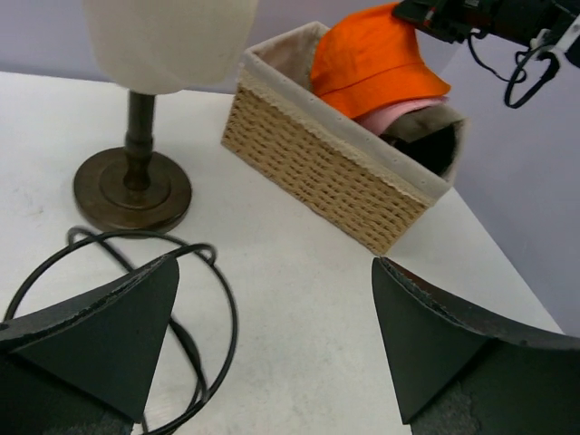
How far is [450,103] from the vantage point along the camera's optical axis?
900 millimetres

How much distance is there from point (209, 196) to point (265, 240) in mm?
111

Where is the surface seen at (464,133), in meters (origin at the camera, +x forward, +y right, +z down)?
(0.601, 0.299, -0.149)

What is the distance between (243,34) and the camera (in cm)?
28.6

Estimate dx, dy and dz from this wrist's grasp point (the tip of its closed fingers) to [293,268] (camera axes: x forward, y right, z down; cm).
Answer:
(37.9, 1.3, 5.2)

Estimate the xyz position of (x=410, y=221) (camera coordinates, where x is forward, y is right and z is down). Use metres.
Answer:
(0.537, 0.185, 0.000)

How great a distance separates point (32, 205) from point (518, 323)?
1.715ft

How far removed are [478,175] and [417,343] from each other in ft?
2.875

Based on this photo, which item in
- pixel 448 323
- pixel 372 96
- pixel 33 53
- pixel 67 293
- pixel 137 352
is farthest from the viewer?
pixel 33 53

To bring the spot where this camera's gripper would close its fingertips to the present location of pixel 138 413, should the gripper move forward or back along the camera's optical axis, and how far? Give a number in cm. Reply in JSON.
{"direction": "back", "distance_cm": 3.8}

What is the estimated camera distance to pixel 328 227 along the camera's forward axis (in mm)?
607

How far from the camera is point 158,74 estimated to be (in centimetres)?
30.5

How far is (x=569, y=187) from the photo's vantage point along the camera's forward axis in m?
0.692

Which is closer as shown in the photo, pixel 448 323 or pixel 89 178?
pixel 448 323

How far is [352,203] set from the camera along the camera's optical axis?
56.7 centimetres

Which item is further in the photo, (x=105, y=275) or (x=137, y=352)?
(x=105, y=275)

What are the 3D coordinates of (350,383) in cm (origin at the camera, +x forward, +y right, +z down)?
(45.1, 7.9, 20.6)

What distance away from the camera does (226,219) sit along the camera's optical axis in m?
0.539

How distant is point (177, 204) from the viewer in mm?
497

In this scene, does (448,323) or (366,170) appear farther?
(366,170)

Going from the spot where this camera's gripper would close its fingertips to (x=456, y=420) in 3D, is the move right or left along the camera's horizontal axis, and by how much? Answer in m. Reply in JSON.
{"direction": "right", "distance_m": 0.041}

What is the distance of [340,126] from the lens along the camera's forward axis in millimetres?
494

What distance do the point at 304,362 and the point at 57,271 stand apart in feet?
1.025

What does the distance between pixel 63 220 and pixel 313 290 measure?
1.123ft

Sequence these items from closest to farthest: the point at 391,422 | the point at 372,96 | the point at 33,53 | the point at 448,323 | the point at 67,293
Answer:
the point at 448,323 → the point at 67,293 → the point at 391,422 → the point at 372,96 → the point at 33,53

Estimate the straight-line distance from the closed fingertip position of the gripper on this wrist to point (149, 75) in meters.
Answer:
0.244

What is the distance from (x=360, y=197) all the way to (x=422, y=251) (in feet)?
0.641
